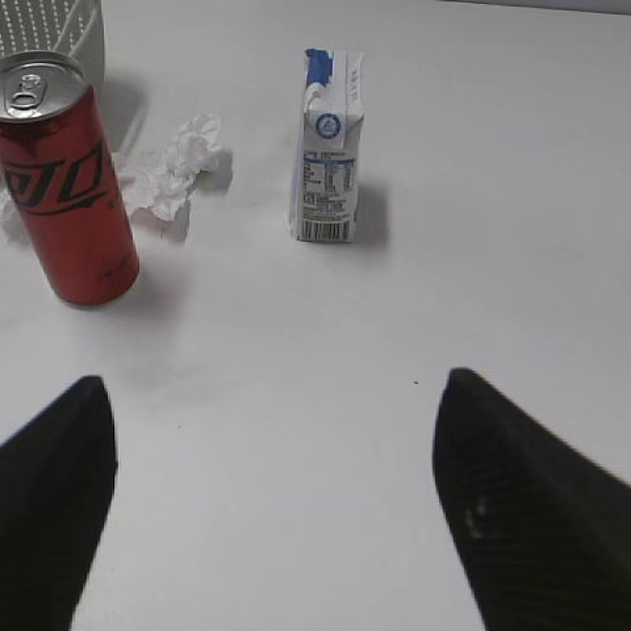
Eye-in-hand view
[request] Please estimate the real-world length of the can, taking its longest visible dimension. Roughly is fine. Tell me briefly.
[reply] around 14 centimetres
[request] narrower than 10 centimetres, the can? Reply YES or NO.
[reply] YES
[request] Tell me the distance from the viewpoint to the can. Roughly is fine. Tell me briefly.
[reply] Its depth is about 29 centimetres.
